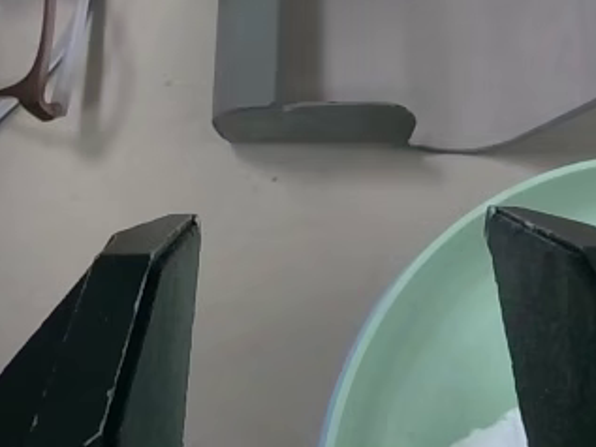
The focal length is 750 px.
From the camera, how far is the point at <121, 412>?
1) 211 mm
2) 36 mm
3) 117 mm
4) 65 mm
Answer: 4
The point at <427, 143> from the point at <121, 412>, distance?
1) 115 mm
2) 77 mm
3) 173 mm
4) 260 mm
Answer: 3
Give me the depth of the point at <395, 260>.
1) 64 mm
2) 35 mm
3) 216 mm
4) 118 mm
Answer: 3
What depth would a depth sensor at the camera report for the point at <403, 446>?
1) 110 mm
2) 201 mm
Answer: 2
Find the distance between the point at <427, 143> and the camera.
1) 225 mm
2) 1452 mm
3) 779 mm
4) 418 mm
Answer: 1
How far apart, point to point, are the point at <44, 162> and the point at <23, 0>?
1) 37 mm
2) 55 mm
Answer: 2
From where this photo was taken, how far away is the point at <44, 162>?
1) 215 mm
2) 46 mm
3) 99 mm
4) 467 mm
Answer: 1
